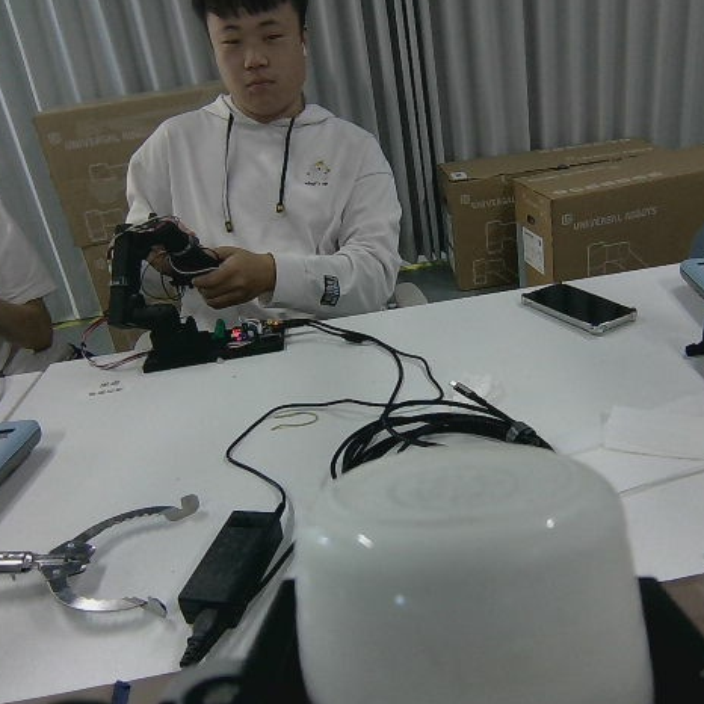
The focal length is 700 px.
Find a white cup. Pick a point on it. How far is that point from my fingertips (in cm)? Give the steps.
Where the fingertips would meet: pixel (467, 609), depth ≈ 16.0 cm
White cup: pixel (467, 582), depth ≈ 10.5 cm
Forward = object depth - fingertip depth = 10.5 - 16.0 = -5.5 cm
Right of the fingertips ≈ -0.4 cm
Down from the fingertips ≈ -2.4 cm
Total distance = √(forward² + right² + down²) = √((-5.5)² + (-0.4)² + (-2.4)²) = 6.0 cm
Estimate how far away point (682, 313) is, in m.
0.951
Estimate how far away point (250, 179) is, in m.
1.388
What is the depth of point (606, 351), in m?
0.883
